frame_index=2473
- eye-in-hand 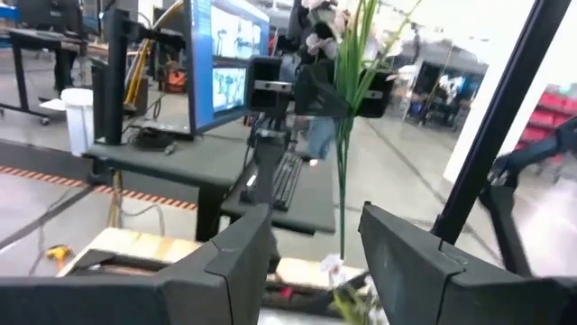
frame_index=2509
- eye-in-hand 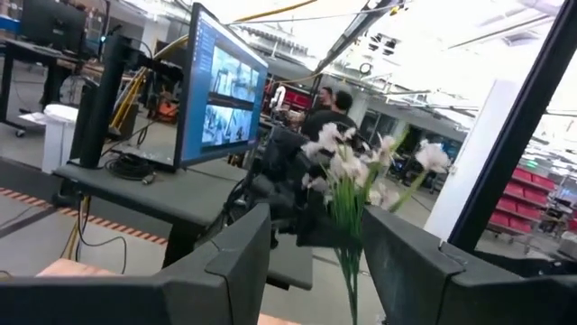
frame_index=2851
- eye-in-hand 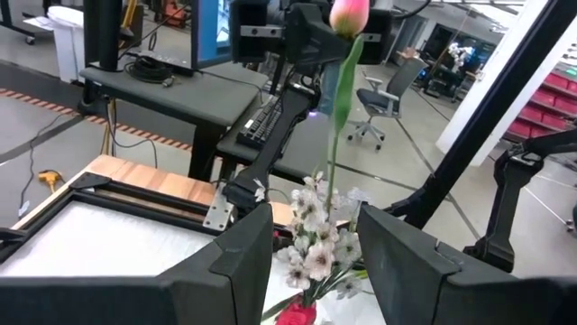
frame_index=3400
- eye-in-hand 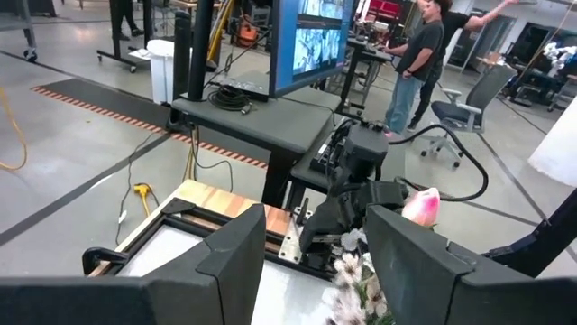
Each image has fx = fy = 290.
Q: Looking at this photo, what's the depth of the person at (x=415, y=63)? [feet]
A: The camera is 9.4 feet from the person at (x=415, y=63).
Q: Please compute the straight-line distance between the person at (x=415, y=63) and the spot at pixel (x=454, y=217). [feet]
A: Straight line: 5.0 feet.
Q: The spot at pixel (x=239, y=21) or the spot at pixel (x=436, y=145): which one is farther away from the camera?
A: The spot at pixel (x=239, y=21) lies farther out.
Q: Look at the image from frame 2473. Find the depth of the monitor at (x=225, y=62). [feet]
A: I'd say 3.1 feet.
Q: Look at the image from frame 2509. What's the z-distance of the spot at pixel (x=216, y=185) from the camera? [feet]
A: I'd say 3.5 feet.
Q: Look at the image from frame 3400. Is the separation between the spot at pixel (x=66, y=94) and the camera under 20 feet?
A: yes
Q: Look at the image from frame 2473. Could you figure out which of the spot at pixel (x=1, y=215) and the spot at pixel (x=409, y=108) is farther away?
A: The spot at pixel (x=409, y=108) is farther.
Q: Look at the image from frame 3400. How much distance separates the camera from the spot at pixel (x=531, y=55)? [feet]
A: Its depth is about 16.3 feet.
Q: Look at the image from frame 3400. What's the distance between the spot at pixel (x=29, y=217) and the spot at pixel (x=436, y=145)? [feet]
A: Roughly 12.4 feet in a straight line.
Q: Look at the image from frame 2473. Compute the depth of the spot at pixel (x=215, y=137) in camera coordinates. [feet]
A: I'd estimate 3.9 feet.
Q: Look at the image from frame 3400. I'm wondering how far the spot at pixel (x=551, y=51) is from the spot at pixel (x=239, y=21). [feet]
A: The distance is about 17.7 feet.
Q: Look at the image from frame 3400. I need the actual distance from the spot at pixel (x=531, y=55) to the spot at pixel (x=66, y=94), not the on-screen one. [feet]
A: The distance is about 22.4 feet.
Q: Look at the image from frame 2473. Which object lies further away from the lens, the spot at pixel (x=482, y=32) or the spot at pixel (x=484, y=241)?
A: The spot at pixel (x=482, y=32) is more distant.
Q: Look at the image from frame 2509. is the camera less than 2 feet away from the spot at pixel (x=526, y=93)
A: yes
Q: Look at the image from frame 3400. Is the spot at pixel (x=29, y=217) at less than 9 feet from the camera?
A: yes
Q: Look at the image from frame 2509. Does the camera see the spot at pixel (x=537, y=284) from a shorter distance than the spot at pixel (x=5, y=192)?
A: yes
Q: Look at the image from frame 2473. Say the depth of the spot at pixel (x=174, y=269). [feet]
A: Roughly 0.2 feet.
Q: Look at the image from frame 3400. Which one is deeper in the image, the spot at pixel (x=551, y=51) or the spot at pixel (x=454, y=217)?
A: The spot at pixel (x=551, y=51), by depth.
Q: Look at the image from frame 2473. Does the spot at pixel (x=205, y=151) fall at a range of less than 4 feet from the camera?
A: yes
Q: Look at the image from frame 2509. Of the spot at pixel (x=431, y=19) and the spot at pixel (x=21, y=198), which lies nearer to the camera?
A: The spot at pixel (x=21, y=198), it seems.
